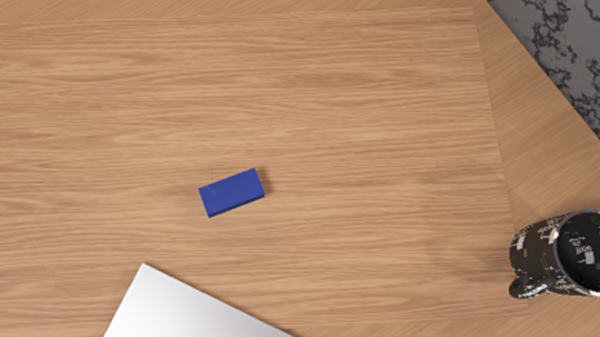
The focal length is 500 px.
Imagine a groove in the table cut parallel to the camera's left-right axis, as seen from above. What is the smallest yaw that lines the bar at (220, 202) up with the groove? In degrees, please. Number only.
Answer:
22
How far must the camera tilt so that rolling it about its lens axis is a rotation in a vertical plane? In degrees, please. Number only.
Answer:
75
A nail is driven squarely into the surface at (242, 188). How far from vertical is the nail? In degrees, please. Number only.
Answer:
0
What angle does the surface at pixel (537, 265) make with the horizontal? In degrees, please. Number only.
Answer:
88
